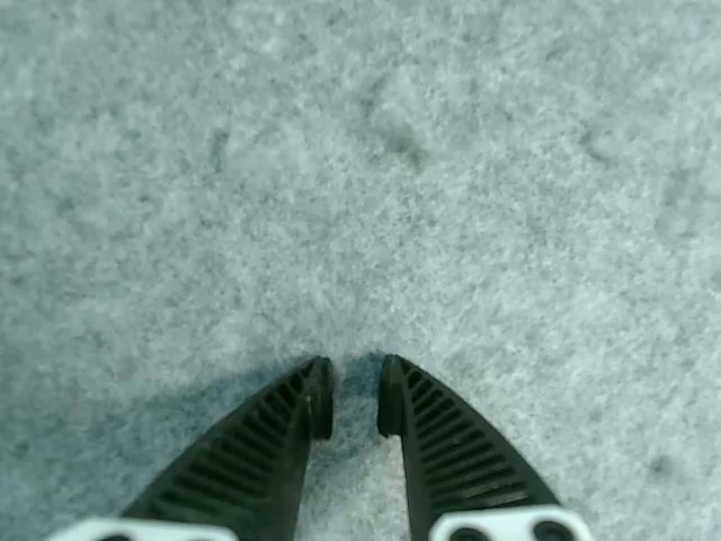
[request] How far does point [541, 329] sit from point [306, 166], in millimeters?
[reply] 71 millimeters
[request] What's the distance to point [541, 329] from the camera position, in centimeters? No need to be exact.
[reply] 13 centimeters
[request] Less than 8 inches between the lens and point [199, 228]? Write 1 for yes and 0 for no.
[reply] 1
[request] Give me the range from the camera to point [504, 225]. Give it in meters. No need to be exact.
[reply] 0.13 meters
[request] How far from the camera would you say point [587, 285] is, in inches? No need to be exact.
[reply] 5 inches
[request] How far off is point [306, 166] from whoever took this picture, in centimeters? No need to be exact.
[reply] 12 centimeters
